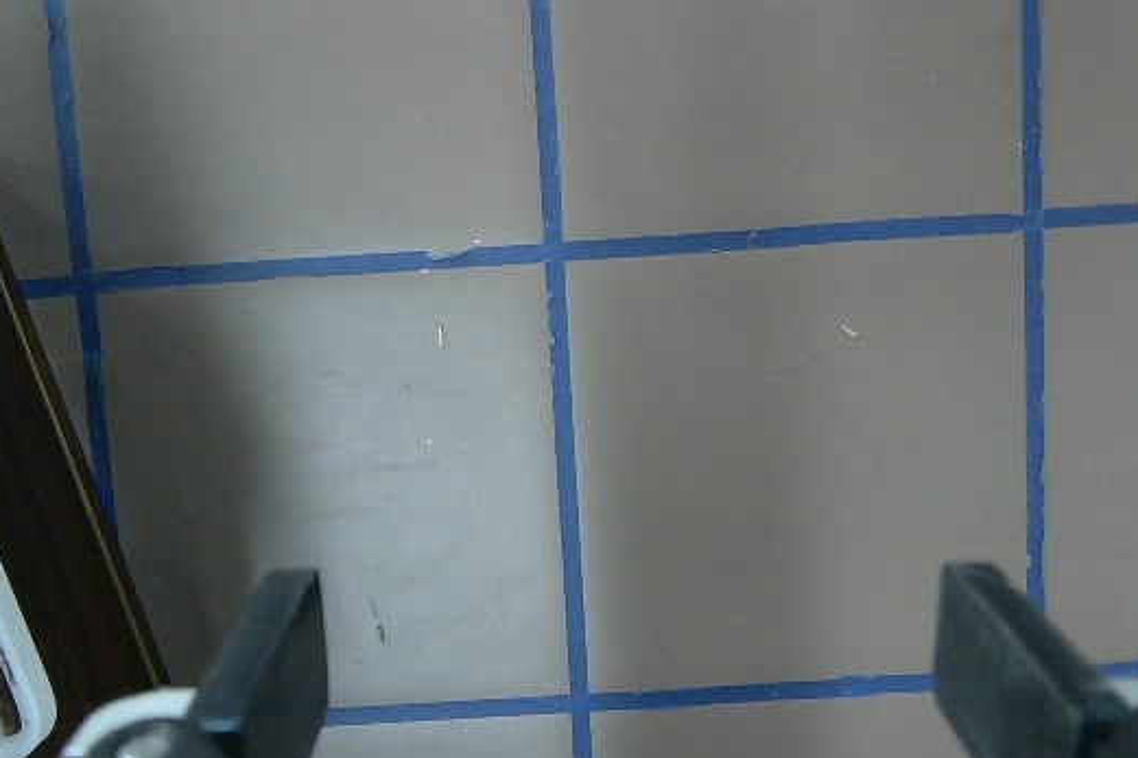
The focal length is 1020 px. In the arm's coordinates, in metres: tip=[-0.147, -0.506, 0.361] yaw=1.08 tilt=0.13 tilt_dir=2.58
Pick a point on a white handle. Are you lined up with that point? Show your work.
White handle: pixel (25, 678)
Going straight down, the gripper lands at: (588, 369)
Gap right in the image: about -0.205 m
Gap up in the image: about -0.091 m
Image right, in the arm's axes = (cos(yaw), sin(yaw)) = (cos(1.08), sin(1.08)) = (0.471, 0.882)
Image up, in the arm's axes = (-sin(yaw), cos(yaw)) = (-0.882, 0.471)
Move = gap right * image right + gap up * image up = -0.205 * (0.471, 0.882) + (-0.091) * (-0.882, 0.471) = (-0.016, -0.224) m
Goal = tip + move = (-0.147, -0.506) + (-0.016, -0.224) = (-0.163, -0.730) m
Length of the move = sqrt((-0.016)^2 + (-0.224)^2) = 0.225 m
Lined up (within 0.02 m)? 0.225 >= 0.02, so no
